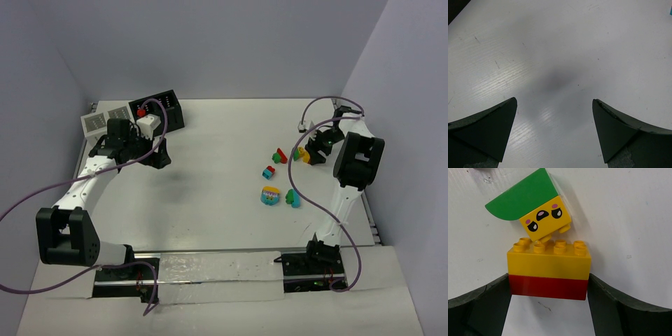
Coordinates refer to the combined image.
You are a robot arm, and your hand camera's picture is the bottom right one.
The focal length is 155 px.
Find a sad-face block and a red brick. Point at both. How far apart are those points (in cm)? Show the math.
Sad-face block: at (543, 218), depth ~ 10.4 cm
Red brick: at (548, 287), depth ~ 12.5 cm
Gap in the image plane ~ 5.0 cm
Depth gap = 12.5 - 10.4 = 2.1 cm
Total distance = sqrt(gap in the image plane**2 + depth gap**2) = sqrt(5.0**2 + 2.1**2) = 5.4 cm
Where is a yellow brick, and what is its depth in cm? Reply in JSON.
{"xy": [549, 265], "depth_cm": 11.8}
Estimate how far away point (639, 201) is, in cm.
12.3
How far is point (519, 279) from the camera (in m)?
0.124
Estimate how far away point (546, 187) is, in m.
0.096
